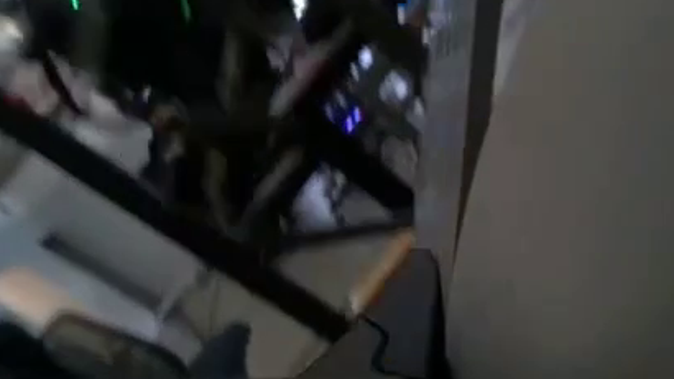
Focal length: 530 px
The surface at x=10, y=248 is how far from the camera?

I'd estimate 295.3cm.

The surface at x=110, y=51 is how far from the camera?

I'd estimate 33.1cm.

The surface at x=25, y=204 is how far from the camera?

I'd estimate 297.2cm.

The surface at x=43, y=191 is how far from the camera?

I'd estimate 297.3cm.

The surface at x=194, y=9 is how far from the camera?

I'd estimate 34.0cm.

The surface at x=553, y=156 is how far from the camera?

I'd estimate 5.8cm.

